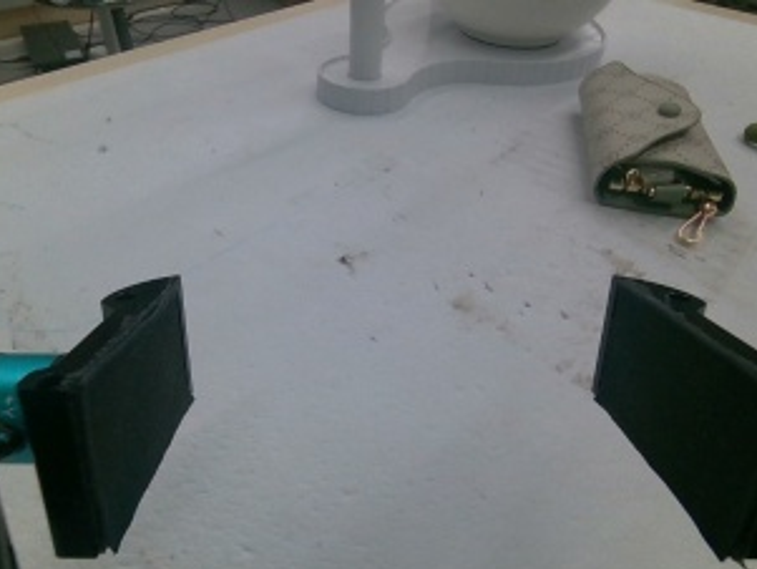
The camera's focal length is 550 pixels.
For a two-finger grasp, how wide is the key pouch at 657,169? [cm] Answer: roughly 6.0 cm
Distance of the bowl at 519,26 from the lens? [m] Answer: Depth: 0.352 m.
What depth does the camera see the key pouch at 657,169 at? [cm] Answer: 25.1 cm or so.
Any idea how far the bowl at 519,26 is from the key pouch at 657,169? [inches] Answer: Just about 6.2 in.
